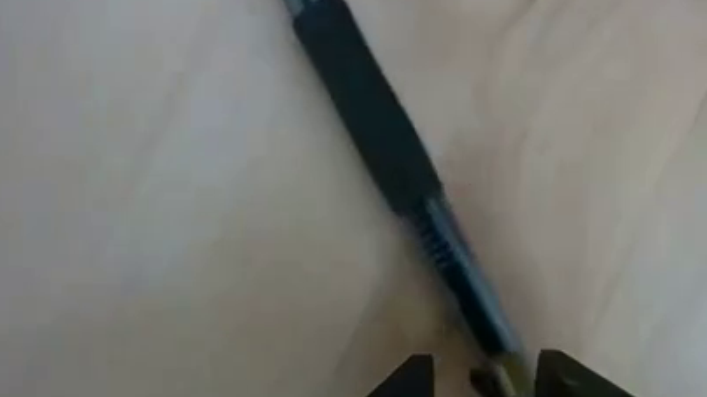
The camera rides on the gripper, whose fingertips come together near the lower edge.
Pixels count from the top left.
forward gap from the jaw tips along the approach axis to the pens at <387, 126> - 1 centimeter
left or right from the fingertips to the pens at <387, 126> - left
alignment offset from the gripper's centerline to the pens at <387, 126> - left 1.6 cm, then up 4.6 cm
